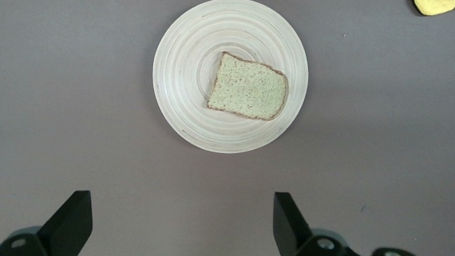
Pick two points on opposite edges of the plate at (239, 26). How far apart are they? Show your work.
Real size ≈ 30.3 cm
Edge pixels: (153, 75), (307, 75)
Size in the image = 307 − 153 = 154 px
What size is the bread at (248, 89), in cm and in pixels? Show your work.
Real size ≈ 14.2 cm
Edge pixels: (216, 79), (285, 101)
Size in the image = √((285 − 216)² + (101 − 79)²) = 72 px
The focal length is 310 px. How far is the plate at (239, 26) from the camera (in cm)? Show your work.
Depth = focal length × real size / size in the image = 310 × 30.3 / 154 = 61.0 cm
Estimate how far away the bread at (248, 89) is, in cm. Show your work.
Depth = focal length × real size / size in the image = 310 × 14.2 / 72 = 61.1 cm
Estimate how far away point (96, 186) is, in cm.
67.1
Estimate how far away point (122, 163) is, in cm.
66.5
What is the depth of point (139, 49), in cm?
63.7
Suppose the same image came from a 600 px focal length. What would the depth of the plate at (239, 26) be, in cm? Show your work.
Depth = focal length × real size / size in the image = 600 × 30.3 / 154 = 118.1 cm
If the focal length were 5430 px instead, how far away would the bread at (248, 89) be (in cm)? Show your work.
Depth = focal length × real size / size in the image = 5430 × 14.2 / 72 = 1070.9 cm
